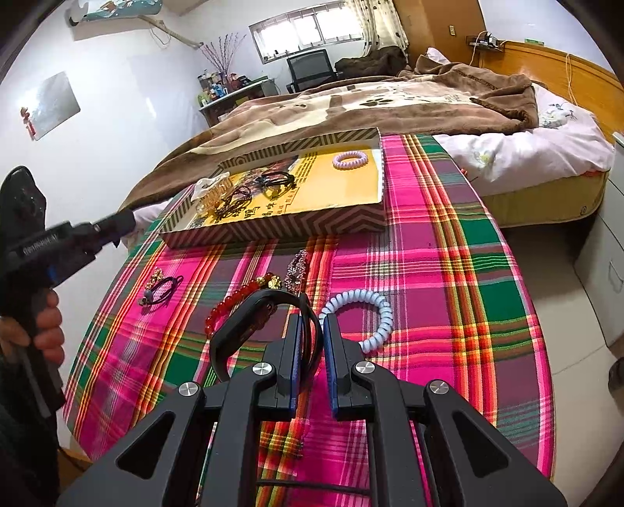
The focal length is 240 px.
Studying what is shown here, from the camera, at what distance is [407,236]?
0.216 meters

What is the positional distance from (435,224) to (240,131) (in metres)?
0.851

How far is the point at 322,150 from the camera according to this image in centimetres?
39.8

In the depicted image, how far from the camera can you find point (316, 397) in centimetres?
14.2

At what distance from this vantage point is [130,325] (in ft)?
0.811

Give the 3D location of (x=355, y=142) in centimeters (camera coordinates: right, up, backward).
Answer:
(7.8, 20.6, -37.4)

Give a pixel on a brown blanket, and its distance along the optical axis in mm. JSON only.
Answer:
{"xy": [351, 101], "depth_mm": 897}

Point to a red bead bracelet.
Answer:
[230,306]

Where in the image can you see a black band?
(234, 326)

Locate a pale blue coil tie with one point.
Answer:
(367,308)

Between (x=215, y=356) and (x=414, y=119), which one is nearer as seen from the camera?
(x=215, y=356)

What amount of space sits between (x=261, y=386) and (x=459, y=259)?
0.188 m

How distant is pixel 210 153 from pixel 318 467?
2.996 feet

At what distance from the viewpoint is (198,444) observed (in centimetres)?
4.9

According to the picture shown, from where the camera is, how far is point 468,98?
69.1 cm

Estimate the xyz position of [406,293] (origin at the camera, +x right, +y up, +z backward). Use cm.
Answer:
(7.6, -2.5, -17.7)

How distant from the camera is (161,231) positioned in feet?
1.070

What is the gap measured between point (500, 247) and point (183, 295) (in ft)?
1.124

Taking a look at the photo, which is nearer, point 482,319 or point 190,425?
point 190,425

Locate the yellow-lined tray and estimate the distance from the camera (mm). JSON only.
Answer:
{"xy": [273, 228], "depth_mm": 256}

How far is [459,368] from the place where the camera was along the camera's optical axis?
125mm

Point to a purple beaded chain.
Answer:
[296,269]

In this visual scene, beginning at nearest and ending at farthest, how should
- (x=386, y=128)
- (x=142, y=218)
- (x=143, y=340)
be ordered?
(x=143, y=340), (x=386, y=128), (x=142, y=218)
